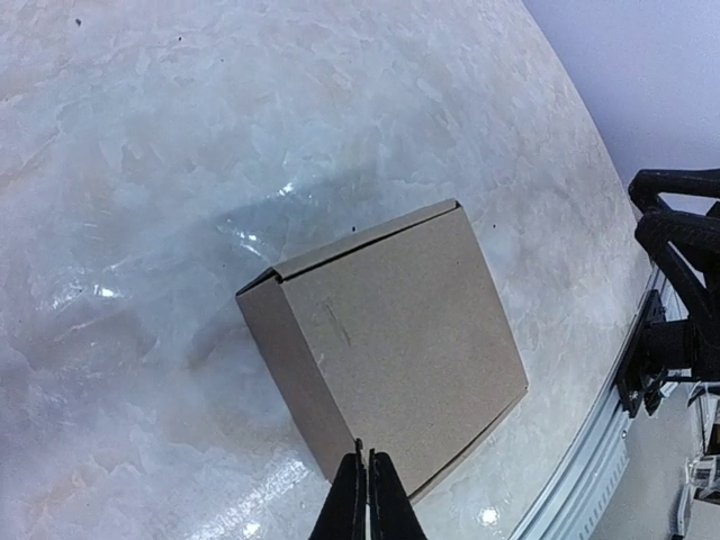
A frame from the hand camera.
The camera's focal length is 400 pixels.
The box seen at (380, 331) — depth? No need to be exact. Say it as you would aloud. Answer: Fifteen centimetres.
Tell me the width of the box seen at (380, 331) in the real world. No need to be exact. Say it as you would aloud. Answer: Eleven centimetres.
